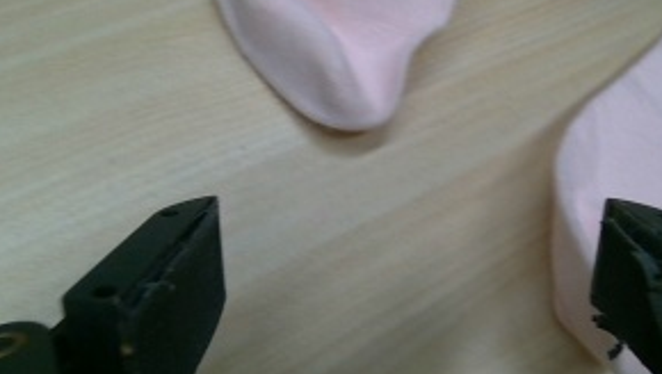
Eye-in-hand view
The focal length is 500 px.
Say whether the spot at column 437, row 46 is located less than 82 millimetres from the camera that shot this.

No

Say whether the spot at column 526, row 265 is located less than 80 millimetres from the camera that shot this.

No

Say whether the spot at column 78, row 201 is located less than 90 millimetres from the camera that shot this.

No

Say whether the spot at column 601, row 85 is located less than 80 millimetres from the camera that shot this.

No

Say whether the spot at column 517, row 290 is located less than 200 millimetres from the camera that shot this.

Yes

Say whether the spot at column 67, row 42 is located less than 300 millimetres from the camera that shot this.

Yes

